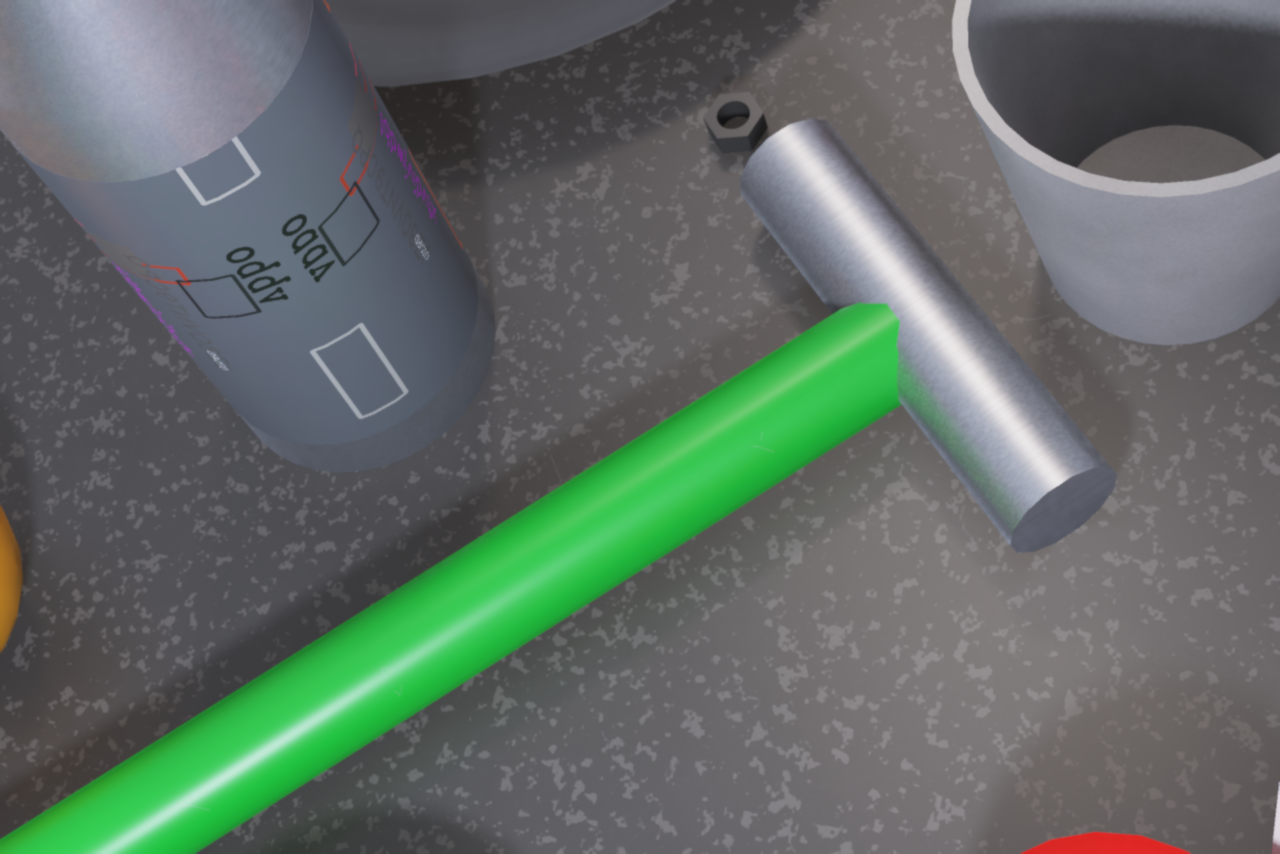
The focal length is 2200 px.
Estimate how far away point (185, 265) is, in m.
0.434
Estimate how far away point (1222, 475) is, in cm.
46.8
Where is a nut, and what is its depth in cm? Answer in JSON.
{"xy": [732, 110], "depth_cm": 53.5}
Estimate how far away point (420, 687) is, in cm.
46.8
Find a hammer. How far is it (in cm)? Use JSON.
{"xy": [635, 510], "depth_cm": 46.9}
